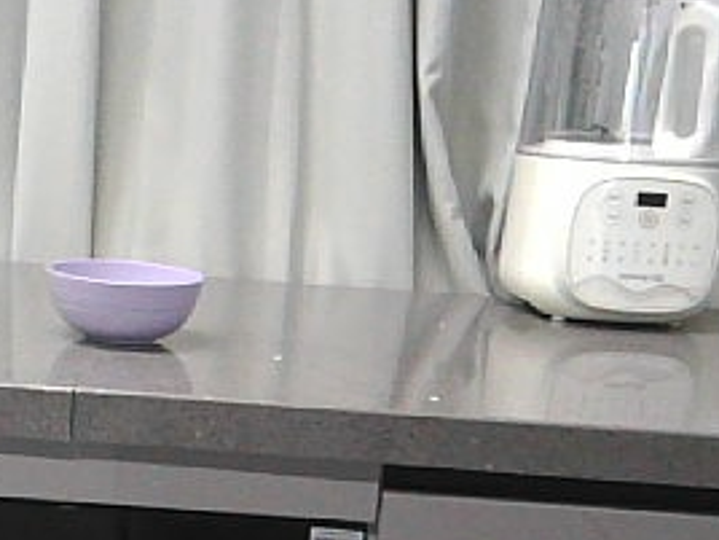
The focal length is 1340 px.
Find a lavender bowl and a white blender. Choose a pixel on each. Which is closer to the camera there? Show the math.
Lavender bowl: pixel (122, 299), depth ≈ 107.5 cm
White blender: pixel (618, 141), depth ≈ 138.5 cm
Compare the depths: 107.5 < 138.5
Answer: lavender bowl
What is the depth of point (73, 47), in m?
1.510
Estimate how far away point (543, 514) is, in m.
0.977
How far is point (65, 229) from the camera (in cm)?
156.8
